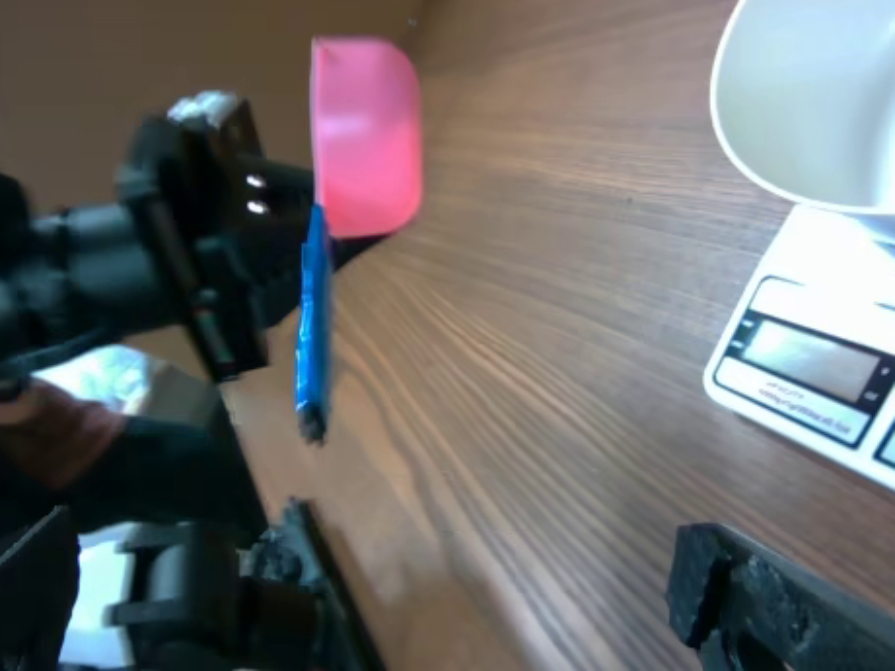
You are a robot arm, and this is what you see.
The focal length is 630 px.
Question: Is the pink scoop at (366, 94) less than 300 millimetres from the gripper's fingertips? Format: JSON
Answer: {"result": true}

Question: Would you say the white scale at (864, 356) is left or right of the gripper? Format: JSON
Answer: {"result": "right"}

